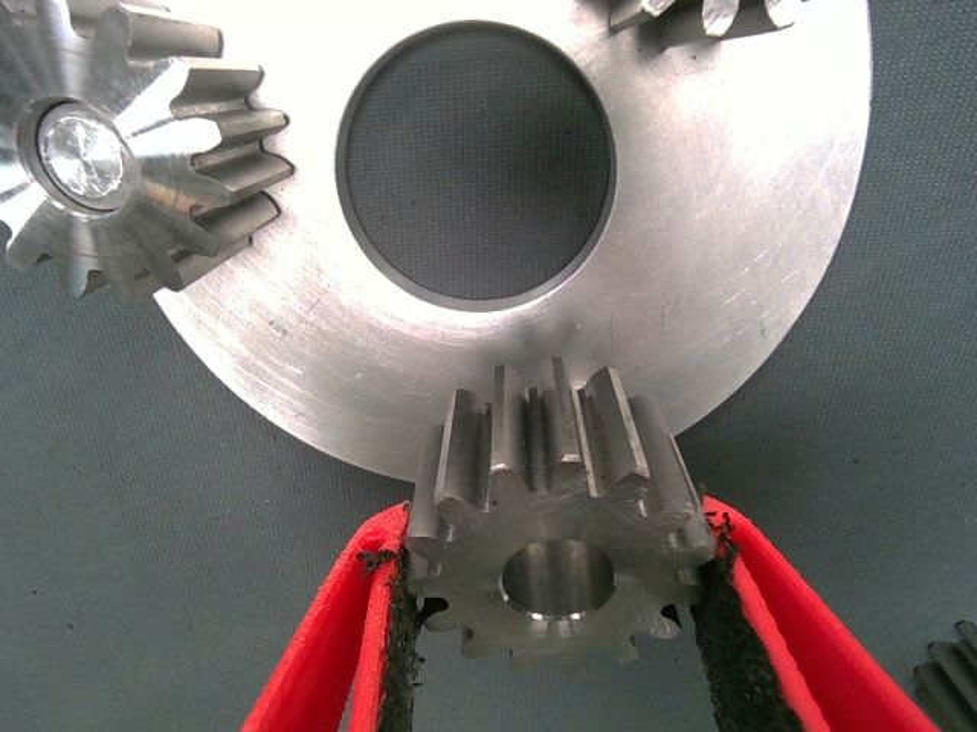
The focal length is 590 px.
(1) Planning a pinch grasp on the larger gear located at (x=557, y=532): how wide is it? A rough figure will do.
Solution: 4 centimeters
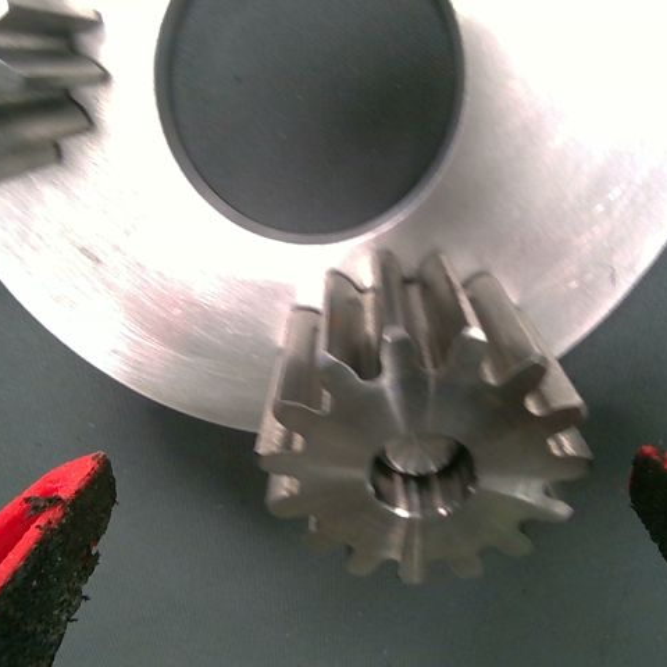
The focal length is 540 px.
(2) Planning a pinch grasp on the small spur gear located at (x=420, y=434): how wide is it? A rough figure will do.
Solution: 5 centimeters
